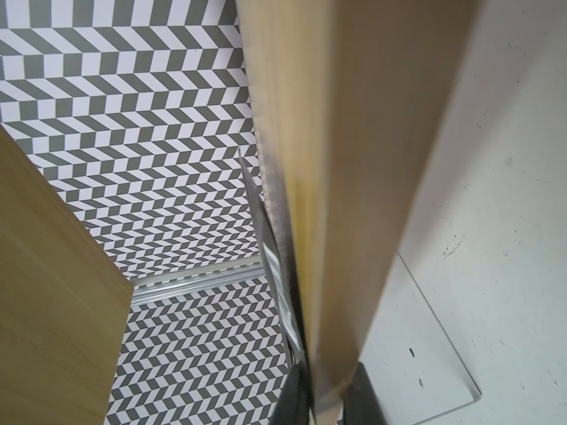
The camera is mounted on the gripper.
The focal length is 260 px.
Query: Give the depth of the point at (135,255) relative to the camera. Answer in a sentence.
Result: From where the picture was taken, the point at (135,255) is about 0.664 m away.
Query: What's the z-distance of the point at (196,268) from the camera? Answer in a sentence.
Result: The point at (196,268) is at a depth of 0.773 m.
Query: Of the two, the point at (162,87) and the point at (163,367), which is closest to the camera? Answer in a sentence.
Result: Looking at the point at (162,87) and the point at (163,367), the camera sits closer to the point at (162,87).
Query: For my depth test, please say which of the point at (112,146) and the point at (32,64) is the farther object. Answer in a sentence.
Result: As for the point at (112,146) and the point at (32,64), the farther away is the point at (112,146).
Query: Give me the range from the camera to the point at (416,367). Answer in a sentence.
Result: From where the picture was taken, the point at (416,367) is about 0.314 m away.
